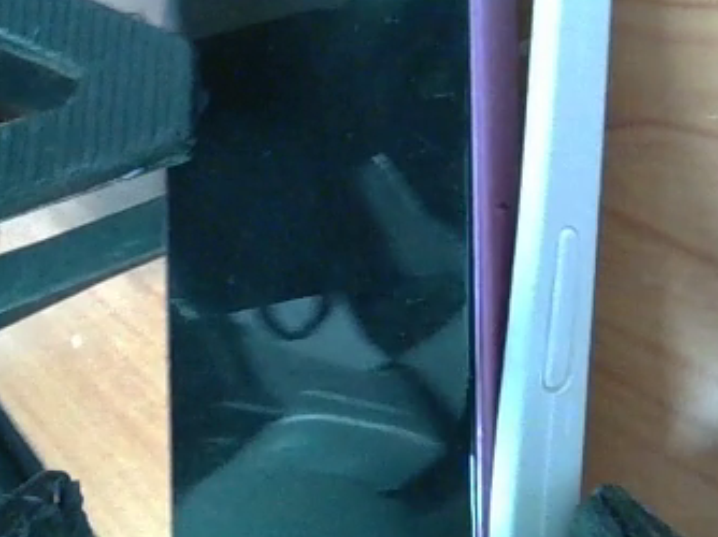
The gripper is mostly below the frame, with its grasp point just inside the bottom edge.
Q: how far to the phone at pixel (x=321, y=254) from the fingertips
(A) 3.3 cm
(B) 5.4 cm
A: A
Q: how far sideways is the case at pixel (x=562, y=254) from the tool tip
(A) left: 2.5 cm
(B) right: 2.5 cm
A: B
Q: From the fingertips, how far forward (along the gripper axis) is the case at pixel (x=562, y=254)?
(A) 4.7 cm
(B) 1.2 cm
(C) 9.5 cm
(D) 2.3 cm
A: B
